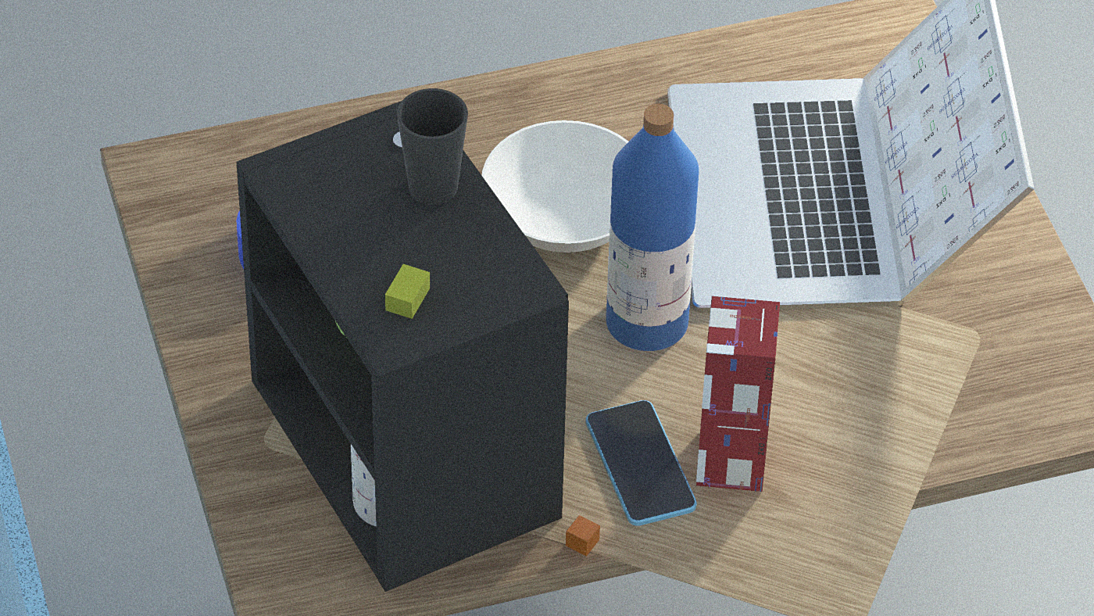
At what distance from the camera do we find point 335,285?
132.10 inches

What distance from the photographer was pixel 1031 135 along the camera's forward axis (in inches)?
191.71

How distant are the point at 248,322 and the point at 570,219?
418 mm

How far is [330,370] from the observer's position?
11.456 feet

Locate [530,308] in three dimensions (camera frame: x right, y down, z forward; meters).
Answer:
(-0.016, 0.000, 3.340)

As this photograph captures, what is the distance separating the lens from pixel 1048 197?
4.79m

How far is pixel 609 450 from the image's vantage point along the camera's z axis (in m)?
3.64

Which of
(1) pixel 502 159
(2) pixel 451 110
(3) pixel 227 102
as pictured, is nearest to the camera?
(2) pixel 451 110

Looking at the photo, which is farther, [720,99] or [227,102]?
[227,102]

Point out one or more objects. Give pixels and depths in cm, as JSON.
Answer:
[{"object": "bottle", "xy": [652, 235], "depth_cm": 361.1}, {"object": "block", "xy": [582, 535], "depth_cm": 354.9}]

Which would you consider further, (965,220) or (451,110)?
(965,220)

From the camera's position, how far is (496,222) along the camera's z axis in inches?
134.36

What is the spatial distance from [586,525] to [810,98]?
67.3cm

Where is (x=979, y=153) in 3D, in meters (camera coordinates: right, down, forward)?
(0.459, -0.164, 3.758)

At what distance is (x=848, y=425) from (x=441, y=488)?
1.566ft

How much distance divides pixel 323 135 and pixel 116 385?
1.14 metres

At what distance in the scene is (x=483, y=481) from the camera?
3.48 meters

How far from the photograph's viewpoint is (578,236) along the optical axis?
151.47 inches
